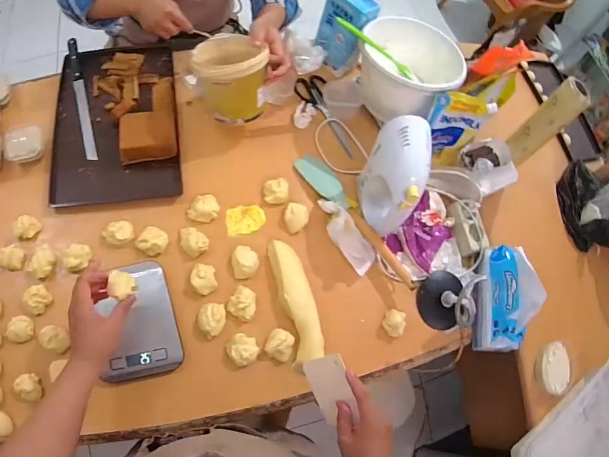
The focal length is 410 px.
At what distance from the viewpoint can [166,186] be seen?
26.28 inches

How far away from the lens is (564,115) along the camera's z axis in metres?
0.642

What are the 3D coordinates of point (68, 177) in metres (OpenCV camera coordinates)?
(-0.411, -0.091, 0.623)

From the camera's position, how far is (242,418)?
1.232 metres

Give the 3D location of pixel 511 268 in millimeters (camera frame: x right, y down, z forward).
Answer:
(391, 73, 681)

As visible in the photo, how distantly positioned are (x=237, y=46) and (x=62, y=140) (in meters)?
0.370

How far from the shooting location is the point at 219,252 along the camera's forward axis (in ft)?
2.120

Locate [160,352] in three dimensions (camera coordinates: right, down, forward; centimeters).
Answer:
(-20.9, 18.8, 55.6)

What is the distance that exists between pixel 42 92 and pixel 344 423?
818 millimetres

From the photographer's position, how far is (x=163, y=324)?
0.572m

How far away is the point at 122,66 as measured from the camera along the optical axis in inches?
28.19

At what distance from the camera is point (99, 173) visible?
0.639m

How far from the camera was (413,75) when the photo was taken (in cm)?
76.0

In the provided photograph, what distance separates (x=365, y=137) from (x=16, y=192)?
68.2cm

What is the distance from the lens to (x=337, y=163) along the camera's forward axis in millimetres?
763
